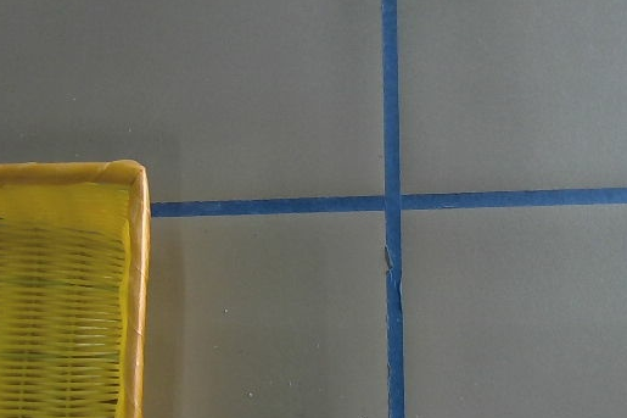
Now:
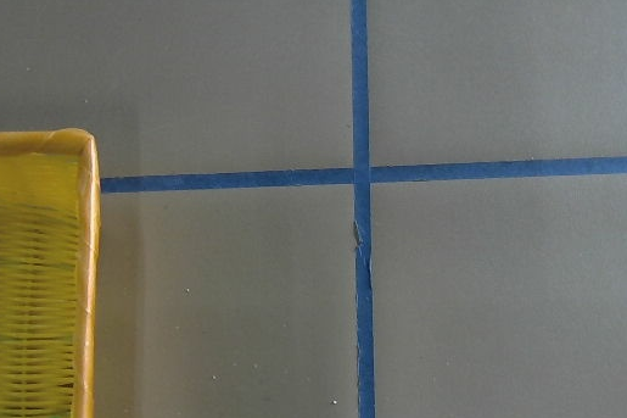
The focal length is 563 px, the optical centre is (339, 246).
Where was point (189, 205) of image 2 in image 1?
[227, 230]
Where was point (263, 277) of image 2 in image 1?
[298, 299]
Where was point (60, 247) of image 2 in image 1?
[105, 270]
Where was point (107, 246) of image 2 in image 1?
[149, 268]
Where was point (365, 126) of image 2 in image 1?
[396, 156]
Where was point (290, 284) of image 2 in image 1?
[324, 306]
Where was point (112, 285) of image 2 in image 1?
[153, 306]
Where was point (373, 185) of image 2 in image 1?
[403, 212]
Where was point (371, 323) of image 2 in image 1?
[402, 344]
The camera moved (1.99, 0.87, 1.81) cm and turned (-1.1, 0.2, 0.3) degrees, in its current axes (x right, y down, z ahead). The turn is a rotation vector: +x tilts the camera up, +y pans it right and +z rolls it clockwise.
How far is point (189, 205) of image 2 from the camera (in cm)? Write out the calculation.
Match in image 1: (227, 230)
Lens distortion: small
With the camera's turn undone = (227, 230) rotated by (1.1, -0.2, -0.3) degrees = (225, 220)
Shift in x = 225 - 189 = 36 px
Pixels from centre = 225 - 339 = -114 px
Depth = (focal length * move right - pixels from centre * move ahead) / shift = (563 * 1.99 - (-114) * 1.81) / 36 = (1120.37 - (-206.34)) / 36 = 1326.71 / 36 = 36.9 cm
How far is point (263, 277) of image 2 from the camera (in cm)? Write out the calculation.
Match in image 1: (298, 299)
Lens distortion: small
With the camera's turn undone = (298, 299) rotated by (1.1, -0.2, -0.3) degrees = (296, 288)
Shift in x = 296 - 263 = 33 px
Pixels from centre = 296 - 339 = -43 px
Depth = (focal length * move right - pixels from centre * move ahead) / shift = (563 * 1.99 - (-43) * 1.81) / 33 = (1120.37 - (-77.83)) / 33 = 1198.2 / 33 = 36.3 cm
